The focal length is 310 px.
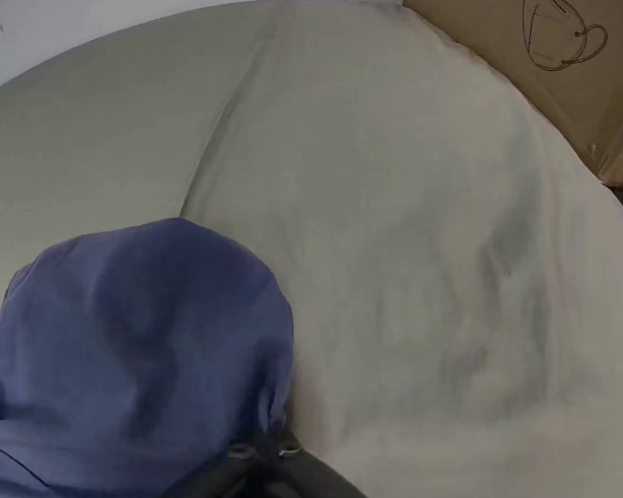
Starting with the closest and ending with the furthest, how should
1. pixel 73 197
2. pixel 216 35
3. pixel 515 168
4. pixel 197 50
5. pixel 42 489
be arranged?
1. pixel 42 489
2. pixel 73 197
3. pixel 515 168
4. pixel 197 50
5. pixel 216 35

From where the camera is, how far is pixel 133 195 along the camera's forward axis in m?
0.169

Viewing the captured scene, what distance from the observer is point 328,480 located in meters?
0.066

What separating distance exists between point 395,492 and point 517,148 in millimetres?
267

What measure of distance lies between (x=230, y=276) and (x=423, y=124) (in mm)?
191

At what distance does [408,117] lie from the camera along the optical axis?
22.8 centimetres

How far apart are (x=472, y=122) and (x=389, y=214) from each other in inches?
6.13

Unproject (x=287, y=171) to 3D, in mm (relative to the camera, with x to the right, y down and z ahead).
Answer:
(-13, -47, 181)

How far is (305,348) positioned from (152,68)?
35.5 cm

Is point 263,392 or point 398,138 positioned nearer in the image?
point 263,392

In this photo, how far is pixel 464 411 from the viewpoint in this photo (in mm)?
109

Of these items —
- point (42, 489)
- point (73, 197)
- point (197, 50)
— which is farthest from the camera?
point (197, 50)

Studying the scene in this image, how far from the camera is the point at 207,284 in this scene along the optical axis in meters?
0.128

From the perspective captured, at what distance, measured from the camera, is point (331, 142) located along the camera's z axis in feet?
0.656

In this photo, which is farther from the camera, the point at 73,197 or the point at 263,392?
the point at 73,197

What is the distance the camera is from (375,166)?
18.8 centimetres

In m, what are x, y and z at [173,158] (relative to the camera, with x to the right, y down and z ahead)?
(-0.089, -0.064, 0.189)

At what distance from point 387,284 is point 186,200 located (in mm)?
117

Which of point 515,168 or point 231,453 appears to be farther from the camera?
point 515,168

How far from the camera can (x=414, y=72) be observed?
0.288 meters

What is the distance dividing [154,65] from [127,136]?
16.4 centimetres

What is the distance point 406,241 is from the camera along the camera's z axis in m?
0.156

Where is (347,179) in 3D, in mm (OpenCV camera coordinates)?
(21, -41, 180)
